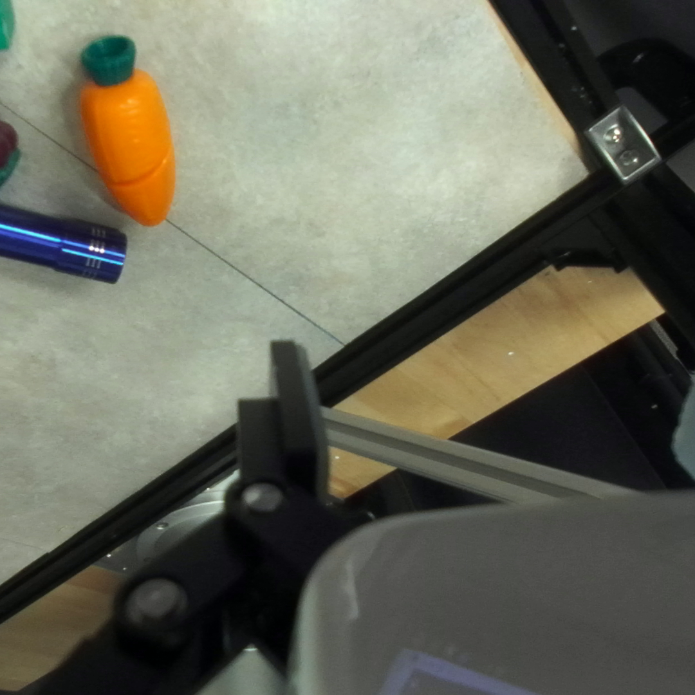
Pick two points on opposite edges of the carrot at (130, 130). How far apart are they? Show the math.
True size ≈ 3.2 cm
Opposite edges: (87, 141), (168, 121)
Apparent size = √((168 - 87)² + (141 - 121)²) = 83 px
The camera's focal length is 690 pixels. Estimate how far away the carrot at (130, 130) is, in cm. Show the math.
Depth = focal length · true size / apparent size = 690 · 3.2 / 83 = 26.6 cm
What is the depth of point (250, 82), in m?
0.29
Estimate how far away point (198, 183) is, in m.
0.33
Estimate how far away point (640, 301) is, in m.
0.44
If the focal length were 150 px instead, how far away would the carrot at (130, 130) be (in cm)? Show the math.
Depth = focal length · true size / apparent size = 150 · 3.2 / 83 = 5.8 cm
